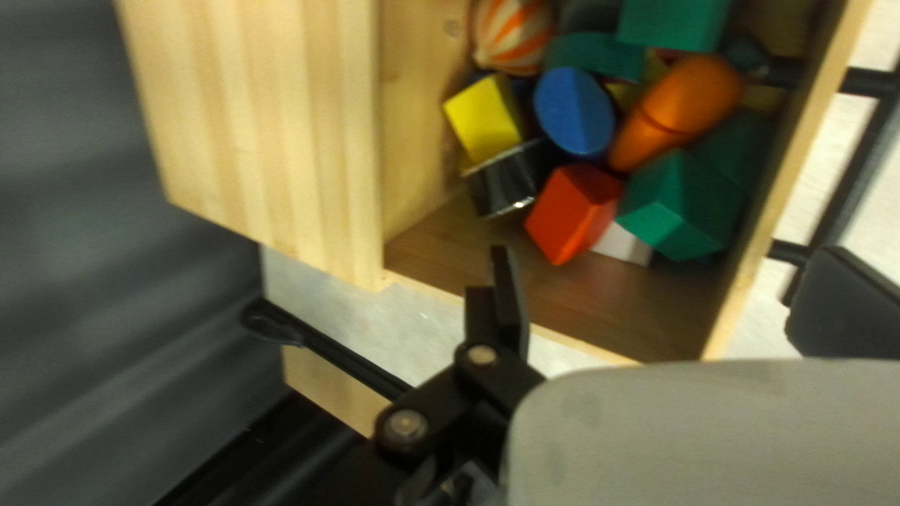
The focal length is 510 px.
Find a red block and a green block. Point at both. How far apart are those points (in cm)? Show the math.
Red block: at (573, 213), depth ≈ 24.6 cm
Green block: at (588, 51), depth ≈ 23.8 cm
Gap across the image ≈ 7.6 cm
Depth gap = 24.6 - 23.8 = 0.8 cm
Distance = √(gap across the image² + depth gap²) = √(7.6² + 0.8²) = 7.6 cm
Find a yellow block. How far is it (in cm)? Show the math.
Location: (483, 109)
Edges: (471, 84), (503, 150)
Span in the image = √((503 - 471)² + (150 - 84)²) = 73 px
Physical span ≈ 3.9 cm
Depth = focal length × physical span / span in the image = 510 × 3.9 / 73 = 27.2 cm
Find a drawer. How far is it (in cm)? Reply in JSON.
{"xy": [295, 88], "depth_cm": 24.0}
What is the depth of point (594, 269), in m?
0.262
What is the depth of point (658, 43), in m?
0.214
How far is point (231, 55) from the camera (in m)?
0.254
